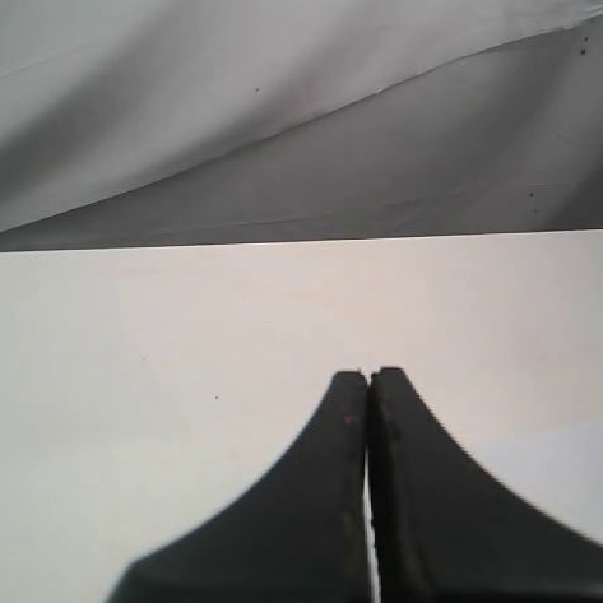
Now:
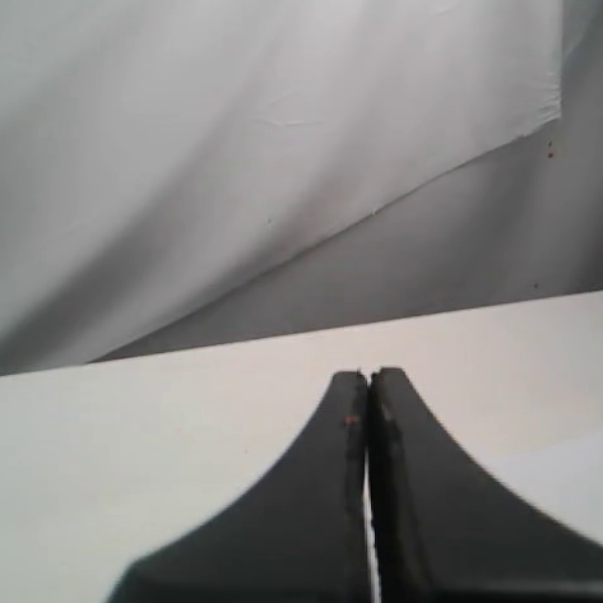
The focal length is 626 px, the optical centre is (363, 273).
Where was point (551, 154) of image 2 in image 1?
[583, 51]
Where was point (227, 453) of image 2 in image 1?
[190, 395]
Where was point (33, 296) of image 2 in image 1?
out of view
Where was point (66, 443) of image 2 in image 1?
[6, 358]
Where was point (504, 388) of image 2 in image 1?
[496, 347]
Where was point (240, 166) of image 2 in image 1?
[230, 18]
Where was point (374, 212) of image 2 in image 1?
[377, 93]
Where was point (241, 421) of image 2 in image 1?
[208, 354]
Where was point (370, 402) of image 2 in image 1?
on the gripper
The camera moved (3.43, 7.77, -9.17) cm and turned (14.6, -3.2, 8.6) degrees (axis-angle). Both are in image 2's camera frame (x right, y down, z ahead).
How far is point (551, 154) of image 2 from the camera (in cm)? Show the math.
In image 1: (583, 51)
Lens distortion: small
Without the rotation = (583, 51) rotated by (-14.6, 3.2, -8.6) degrees = (585, 185)
Shift in x = 585 - 551 = 34 px
Pixels from centre = 585 - 363 = 222 px
Depth = (focal length * move right - pixels from centre * move ahead) / shift = (626 * 3.43 - 222 * (-9.17)) / 34 = (2147.18 - (-2035.74)) / 34 = 4182.92 / 34 = 123.0 cm
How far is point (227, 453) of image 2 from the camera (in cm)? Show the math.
In image 1: (190, 395)
Lens distortion: small
Without the rotation = (190, 395) rotated by (-14.6, 3.2, -8.6) degrees = (247, 595)
Shift in y = 595 - 453 = 142 px
Pixels from centre = 595 - 273 = 322 px
Depth = (focal length * move down - pixels from centre * move ahead) / shift = (626 * 7.77 - 322 * (-9.17)) / 142 = (4864.02 - (-2952.74)) / 142 = 7816.76 / 142 = 55.0 cm
